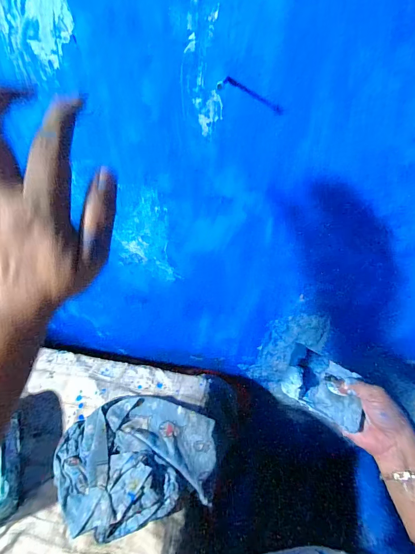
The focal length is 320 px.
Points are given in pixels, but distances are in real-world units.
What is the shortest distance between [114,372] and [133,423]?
0.433 ft

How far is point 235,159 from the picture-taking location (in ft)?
1.222

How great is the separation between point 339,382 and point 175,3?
448 millimetres

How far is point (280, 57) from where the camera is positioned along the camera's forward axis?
11.44 inches

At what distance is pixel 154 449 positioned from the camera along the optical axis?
56.7cm

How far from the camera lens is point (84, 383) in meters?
0.661

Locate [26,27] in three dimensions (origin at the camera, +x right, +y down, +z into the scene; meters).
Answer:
(-0.174, -0.240, 0.308)

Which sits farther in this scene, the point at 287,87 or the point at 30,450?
the point at 30,450

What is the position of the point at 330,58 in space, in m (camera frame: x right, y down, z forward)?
(0.109, -0.194, 0.285)

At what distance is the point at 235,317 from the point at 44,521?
46.2cm

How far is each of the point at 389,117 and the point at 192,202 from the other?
0.235 meters

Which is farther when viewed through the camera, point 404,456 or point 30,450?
point 30,450

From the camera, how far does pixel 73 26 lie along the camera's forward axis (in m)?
0.303

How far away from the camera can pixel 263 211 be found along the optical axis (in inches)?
16.45

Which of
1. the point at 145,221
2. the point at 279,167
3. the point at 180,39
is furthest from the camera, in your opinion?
the point at 145,221

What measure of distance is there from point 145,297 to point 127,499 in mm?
337

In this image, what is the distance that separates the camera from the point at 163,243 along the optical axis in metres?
0.493

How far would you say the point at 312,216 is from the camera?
41.1 centimetres

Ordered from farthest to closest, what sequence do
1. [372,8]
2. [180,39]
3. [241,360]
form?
[241,360]
[180,39]
[372,8]

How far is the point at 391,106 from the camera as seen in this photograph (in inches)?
11.95

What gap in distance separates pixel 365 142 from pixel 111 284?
1.572 feet

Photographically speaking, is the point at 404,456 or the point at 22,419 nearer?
the point at 404,456

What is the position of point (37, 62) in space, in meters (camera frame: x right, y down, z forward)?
(-0.174, -0.220, 0.330)
